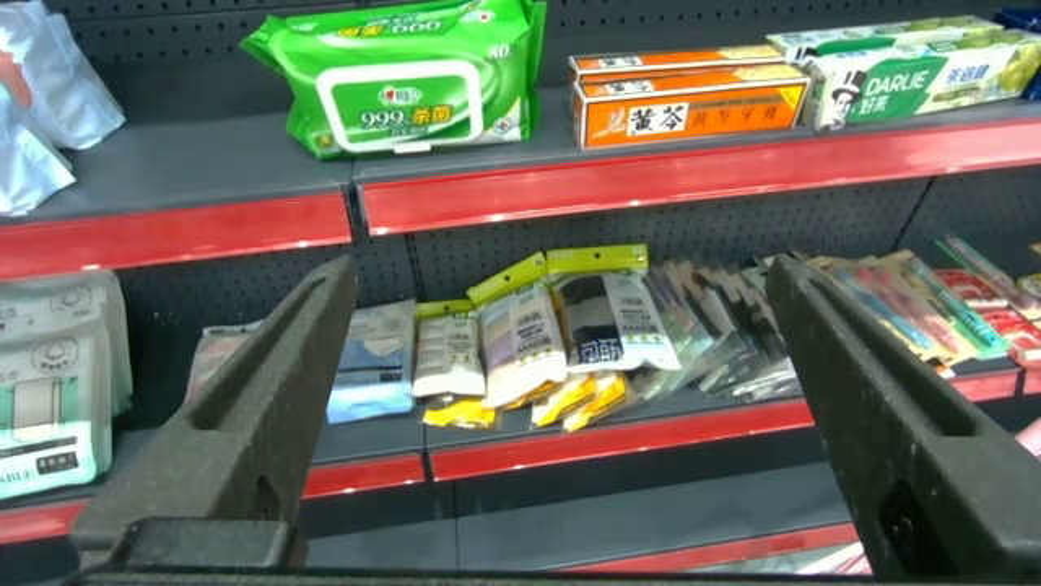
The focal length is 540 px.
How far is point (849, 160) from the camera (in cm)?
46.2
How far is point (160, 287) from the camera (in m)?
0.806
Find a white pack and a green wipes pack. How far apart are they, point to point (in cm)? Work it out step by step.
White pack: pixel (449, 373), depth ≈ 74.1 cm
Green wipes pack: pixel (410, 75), depth ≈ 38.2 cm
Offset across the image ≈ 26.4 cm
Depth offset = 74.1 - 38.2 = 35.9 cm
Distance = √(offset across the image² + depth offset²) = √(26.4² + 35.9²) = 44.6 cm
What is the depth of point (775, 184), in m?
0.456
